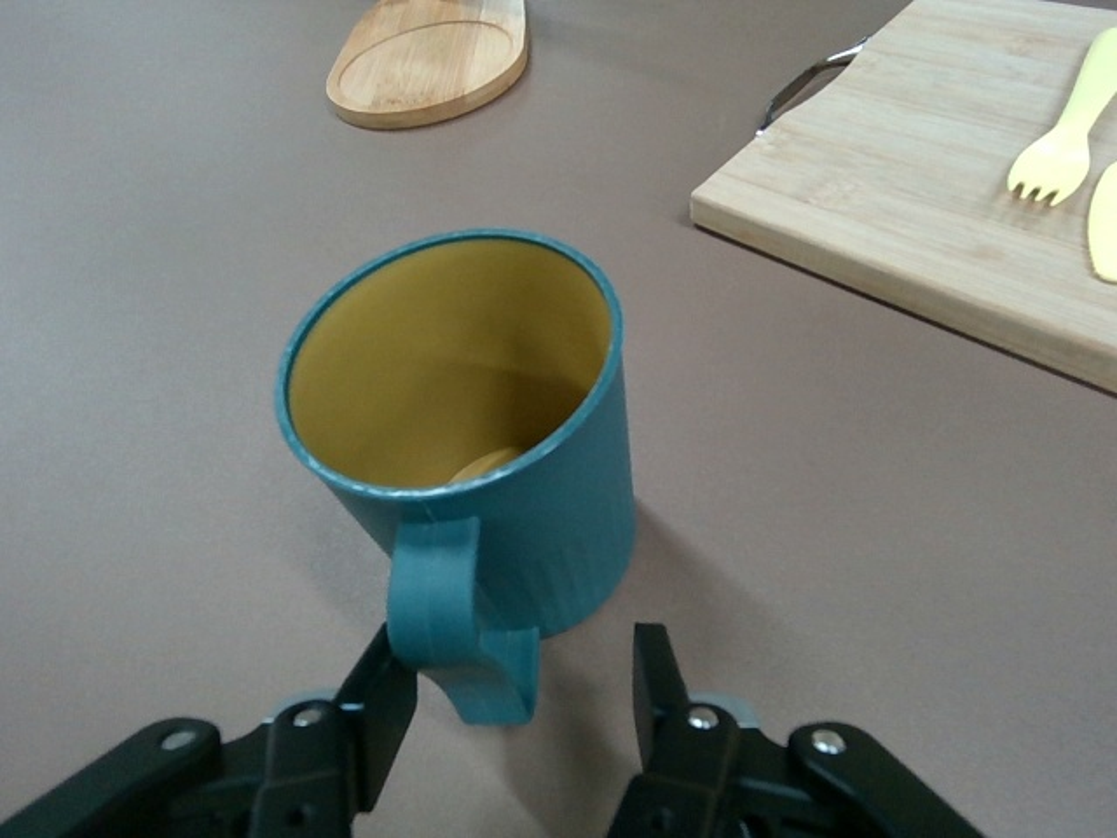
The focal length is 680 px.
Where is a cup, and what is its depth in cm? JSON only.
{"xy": [451, 383], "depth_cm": 21.9}
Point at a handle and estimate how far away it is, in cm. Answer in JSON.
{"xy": [447, 636], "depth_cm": 13.2}
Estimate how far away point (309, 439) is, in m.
0.16
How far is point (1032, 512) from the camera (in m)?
0.21
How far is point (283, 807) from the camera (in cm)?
8.6
